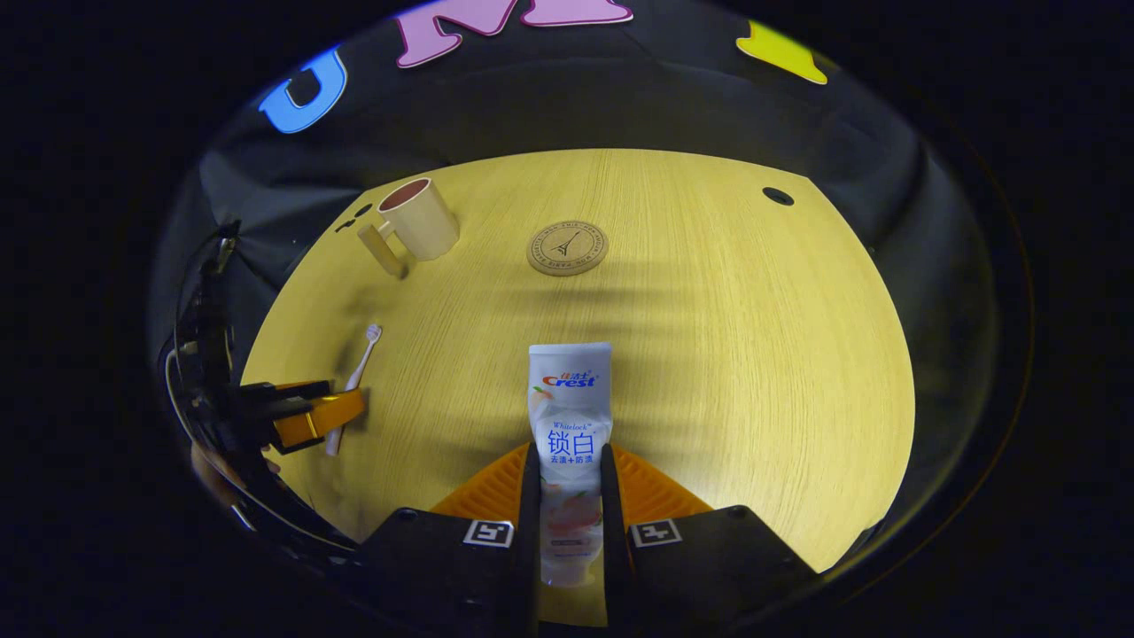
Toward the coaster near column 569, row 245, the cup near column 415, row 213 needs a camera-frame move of 187 mm right, 48 mm down and 31 mm forward.
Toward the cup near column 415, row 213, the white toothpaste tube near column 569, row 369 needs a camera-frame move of 186 mm left, 179 mm up and 143 mm forward.
